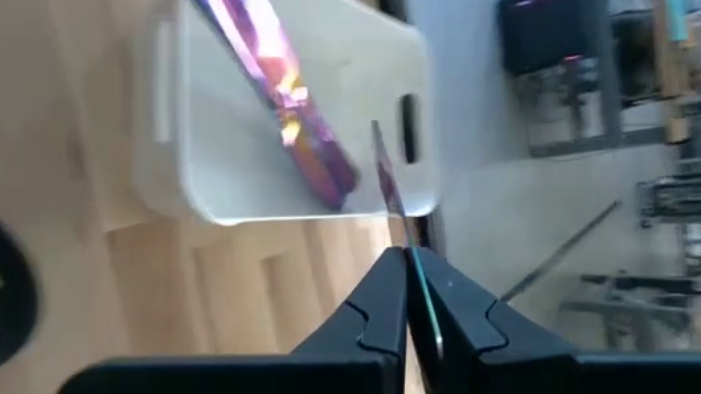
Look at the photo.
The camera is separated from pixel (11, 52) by 0.21m.
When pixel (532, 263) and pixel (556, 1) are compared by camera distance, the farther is pixel (532, 263).
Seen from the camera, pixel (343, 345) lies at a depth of 0.06m.
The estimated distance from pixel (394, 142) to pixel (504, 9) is 2.54m.
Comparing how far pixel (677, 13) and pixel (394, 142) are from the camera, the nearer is pixel (394, 142).
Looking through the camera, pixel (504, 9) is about 2.47m away.
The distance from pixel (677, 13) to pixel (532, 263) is 1.61m.
